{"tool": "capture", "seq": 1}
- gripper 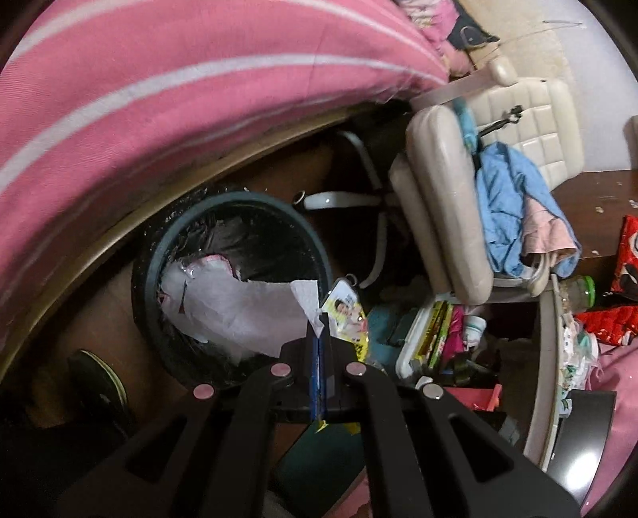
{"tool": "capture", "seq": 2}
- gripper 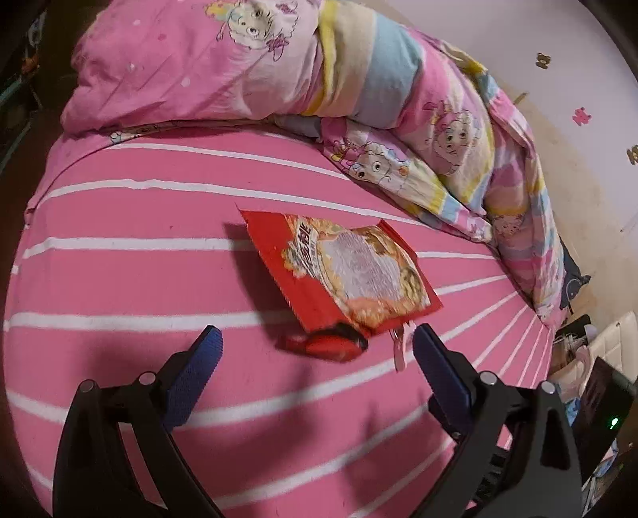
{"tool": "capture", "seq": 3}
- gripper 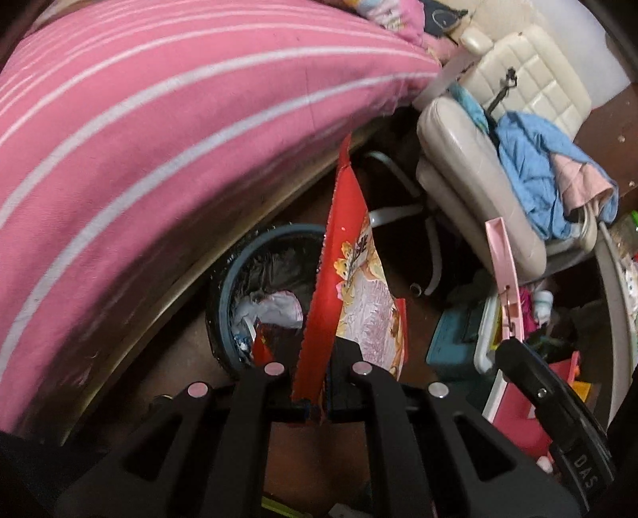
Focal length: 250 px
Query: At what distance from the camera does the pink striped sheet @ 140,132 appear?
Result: Roughly 12.1 centimeters.
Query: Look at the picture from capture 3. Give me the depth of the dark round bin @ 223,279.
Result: Roughly 28.4 centimeters.
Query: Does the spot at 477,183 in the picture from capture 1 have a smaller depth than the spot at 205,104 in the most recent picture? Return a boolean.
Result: False
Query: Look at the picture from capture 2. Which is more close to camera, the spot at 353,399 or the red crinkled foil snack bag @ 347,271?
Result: The spot at 353,399.
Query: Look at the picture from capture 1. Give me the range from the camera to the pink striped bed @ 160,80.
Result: Roughly 8.9 centimeters.
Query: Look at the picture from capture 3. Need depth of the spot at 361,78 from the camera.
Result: Roughly 31.1 centimeters.
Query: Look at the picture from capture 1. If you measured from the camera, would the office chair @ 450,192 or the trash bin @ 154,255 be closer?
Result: The trash bin.
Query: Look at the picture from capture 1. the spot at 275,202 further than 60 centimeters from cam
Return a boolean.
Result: False
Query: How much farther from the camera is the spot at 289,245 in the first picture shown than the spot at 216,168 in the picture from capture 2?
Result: 15.1 centimeters.
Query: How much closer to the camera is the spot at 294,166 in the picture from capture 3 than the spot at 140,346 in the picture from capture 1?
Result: 7.8 centimeters.
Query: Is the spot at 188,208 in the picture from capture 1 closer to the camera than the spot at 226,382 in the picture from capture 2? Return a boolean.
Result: False
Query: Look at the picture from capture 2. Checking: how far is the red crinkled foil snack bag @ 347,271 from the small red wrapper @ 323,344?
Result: Roughly 7.6 centimeters.
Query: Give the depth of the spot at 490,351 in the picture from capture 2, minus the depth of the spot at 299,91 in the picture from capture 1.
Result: 14.4 centimeters.
